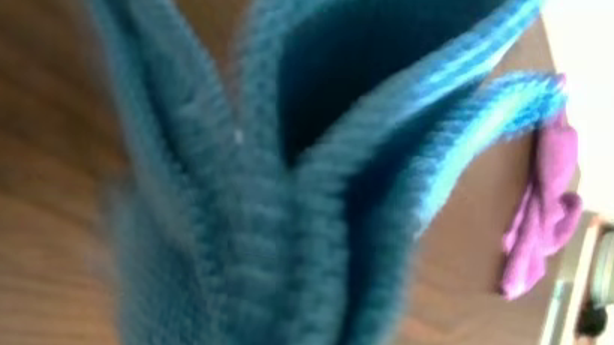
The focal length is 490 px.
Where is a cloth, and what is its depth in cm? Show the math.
Location: (539, 231)
Edges: (518, 295), (574, 131)
Apparent size = sqrt((574 - 518)^2 + (295 - 131)^2) = 173 px
Actual size: about 19.3 cm
Depth = focal length * actual size / apparent size = 490 * 19.3 / 173 = 54.7 cm
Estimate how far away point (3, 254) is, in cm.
13.4
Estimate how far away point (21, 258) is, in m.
0.138
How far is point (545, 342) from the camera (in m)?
1.063
